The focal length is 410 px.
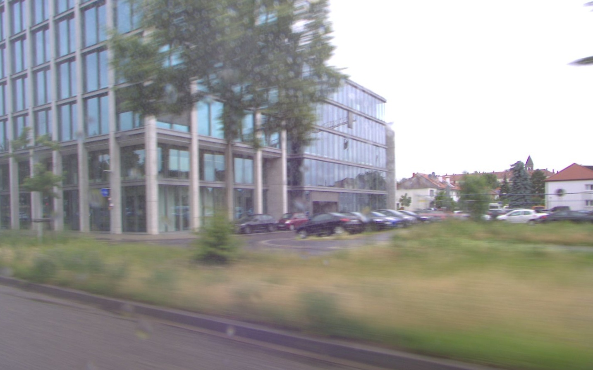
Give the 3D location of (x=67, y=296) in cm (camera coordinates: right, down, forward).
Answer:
(-432, 201, 741)

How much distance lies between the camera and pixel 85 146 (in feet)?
108

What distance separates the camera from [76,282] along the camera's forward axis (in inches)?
309

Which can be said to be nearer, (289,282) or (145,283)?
(145,283)

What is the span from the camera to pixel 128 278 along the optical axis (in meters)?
7.57

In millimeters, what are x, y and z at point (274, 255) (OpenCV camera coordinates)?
(-611, 1896, 11144)

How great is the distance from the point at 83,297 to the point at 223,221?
13.3 feet

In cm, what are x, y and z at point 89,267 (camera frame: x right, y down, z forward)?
(-435, 167, 834)

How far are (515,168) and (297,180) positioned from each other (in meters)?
51.9

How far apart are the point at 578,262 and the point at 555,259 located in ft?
1.88

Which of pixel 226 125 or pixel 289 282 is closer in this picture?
pixel 289 282

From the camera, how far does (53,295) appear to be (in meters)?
7.61

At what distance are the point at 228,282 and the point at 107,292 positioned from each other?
214 centimetres

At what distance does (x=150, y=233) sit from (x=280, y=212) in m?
15.6

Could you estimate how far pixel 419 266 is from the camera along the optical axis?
9.37 meters

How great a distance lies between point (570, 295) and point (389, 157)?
203 feet

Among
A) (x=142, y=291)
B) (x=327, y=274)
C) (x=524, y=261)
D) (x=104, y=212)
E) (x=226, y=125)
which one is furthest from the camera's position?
(x=104, y=212)

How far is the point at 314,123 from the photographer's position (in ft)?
31.9

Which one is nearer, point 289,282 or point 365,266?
point 289,282

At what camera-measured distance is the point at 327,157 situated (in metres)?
49.3

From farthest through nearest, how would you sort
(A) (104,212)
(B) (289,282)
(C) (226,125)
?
(A) (104,212), (C) (226,125), (B) (289,282)

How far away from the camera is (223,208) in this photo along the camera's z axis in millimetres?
10707

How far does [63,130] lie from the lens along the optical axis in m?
35.3
